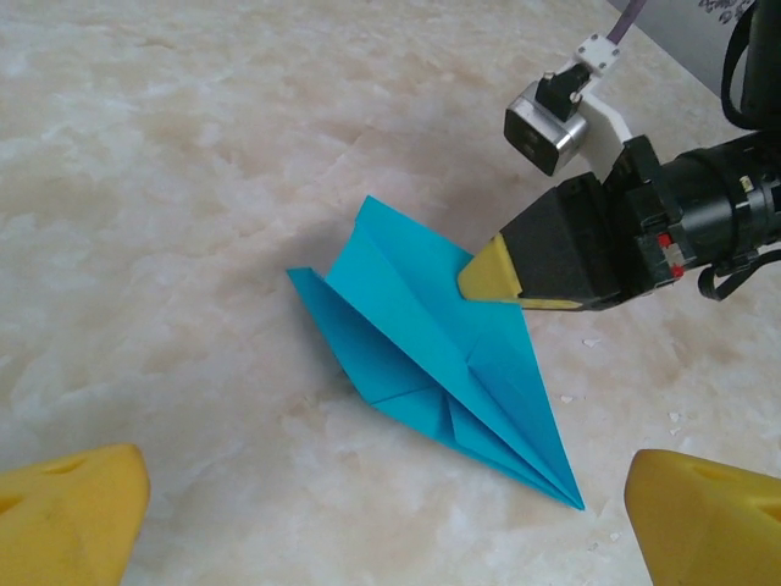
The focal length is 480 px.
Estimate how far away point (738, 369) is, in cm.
36.2
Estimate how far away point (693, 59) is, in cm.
64.0
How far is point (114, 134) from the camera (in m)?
0.32
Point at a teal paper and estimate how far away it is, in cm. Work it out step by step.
Location: (446, 363)
Edges: (344, 250), (581, 499)
Apparent size = √((581 - 344)² + (499 - 250)²) = 344 px
Real size ≈ 18.7 cm
Distance = focal length × real size / apparent size = 480 × 18.7 / 344 = 26.1 cm
